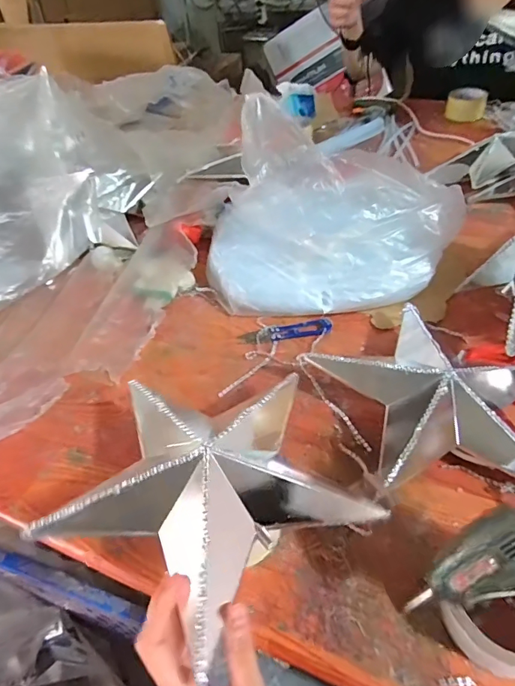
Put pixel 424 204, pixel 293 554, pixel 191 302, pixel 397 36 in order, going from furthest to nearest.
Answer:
pixel 397 36, pixel 191 302, pixel 424 204, pixel 293 554

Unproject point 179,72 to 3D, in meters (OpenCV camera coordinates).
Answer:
(-0.204, -0.713, 1.181)

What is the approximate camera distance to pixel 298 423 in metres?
0.49

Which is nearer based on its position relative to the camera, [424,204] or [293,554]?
[293,554]

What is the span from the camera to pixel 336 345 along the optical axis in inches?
22.77

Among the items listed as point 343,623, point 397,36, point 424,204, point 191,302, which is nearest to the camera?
point 343,623

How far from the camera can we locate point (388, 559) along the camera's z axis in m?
0.38

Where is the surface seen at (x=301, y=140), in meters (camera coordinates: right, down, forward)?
(0.053, -0.245, 0.542)

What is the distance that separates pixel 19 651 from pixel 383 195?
97.8cm

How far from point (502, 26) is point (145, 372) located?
102.2cm

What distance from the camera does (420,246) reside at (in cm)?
58.0

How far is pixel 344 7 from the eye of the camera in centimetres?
106.8

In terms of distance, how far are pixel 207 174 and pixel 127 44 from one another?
1.00 m

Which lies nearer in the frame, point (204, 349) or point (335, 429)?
point (335, 429)

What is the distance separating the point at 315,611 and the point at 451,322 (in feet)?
1.30

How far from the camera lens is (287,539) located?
0.40 meters

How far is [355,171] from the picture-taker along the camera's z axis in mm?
560

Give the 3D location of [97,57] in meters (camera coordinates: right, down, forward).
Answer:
(-0.526, -0.940, 1.474)

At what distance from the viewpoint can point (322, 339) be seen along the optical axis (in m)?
0.59

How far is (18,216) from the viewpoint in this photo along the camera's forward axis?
25.43 inches

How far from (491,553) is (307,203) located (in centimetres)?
44.0

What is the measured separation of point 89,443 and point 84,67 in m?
1.49

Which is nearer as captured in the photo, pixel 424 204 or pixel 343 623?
pixel 343 623
